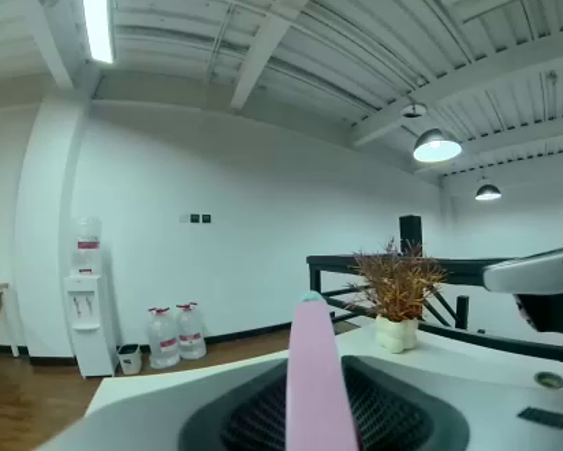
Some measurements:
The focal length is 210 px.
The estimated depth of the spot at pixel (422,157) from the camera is 1.69 m.
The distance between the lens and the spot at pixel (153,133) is 1.71 m.
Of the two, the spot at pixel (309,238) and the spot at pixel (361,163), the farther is the spot at pixel (361,163).
